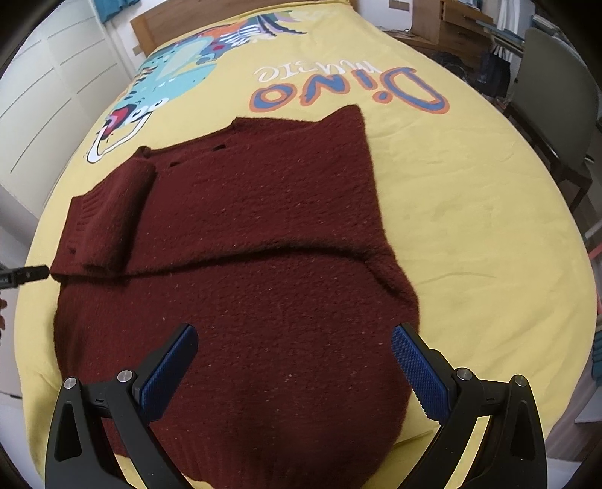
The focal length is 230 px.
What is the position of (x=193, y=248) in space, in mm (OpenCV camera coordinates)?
(-98, -9, 206)

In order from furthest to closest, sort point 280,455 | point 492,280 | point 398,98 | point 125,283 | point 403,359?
point 398,98 > point 125,283 > point 492,280 > point 280,455 > point 403,359

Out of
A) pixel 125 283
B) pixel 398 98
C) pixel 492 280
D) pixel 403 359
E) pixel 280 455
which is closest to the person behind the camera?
pixel 403 359

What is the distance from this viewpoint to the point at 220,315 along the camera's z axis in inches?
7.27

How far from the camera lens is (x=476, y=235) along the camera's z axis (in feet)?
0.602

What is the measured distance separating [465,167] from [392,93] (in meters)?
0.189

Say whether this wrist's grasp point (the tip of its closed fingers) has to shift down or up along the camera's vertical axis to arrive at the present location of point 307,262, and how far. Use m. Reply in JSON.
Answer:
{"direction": "up", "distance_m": 0.032}

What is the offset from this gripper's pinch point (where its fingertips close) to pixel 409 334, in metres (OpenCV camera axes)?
(0.050, -0.001, -0.036)

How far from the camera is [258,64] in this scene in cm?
43.5

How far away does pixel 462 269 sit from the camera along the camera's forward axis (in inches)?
6.88

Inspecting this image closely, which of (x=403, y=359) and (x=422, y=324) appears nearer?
(x=403, y=359)

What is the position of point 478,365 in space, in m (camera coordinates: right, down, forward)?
(0.157, 0.094, 0.139)

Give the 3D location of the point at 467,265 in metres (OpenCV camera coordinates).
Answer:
(0.159, 0.008, 0.175)

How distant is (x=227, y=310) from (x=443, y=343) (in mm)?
183

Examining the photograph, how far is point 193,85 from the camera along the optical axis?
44.7 cm

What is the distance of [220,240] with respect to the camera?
20.3 cm

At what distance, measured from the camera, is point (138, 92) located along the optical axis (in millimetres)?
582

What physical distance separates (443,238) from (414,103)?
0.822ft

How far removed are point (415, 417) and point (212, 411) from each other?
162mm

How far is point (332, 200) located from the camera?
0.202 meters

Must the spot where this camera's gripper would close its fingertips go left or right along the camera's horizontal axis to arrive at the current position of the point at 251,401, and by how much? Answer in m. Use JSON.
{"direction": "left", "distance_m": 0.037}

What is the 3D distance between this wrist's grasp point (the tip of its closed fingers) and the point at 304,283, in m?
0.060

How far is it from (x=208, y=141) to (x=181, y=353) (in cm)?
29.0

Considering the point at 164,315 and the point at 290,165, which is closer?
the point at 164,315

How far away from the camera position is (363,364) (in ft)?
0.510

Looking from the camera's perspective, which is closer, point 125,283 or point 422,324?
point 422,324

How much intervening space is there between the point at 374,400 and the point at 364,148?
22.3 cm
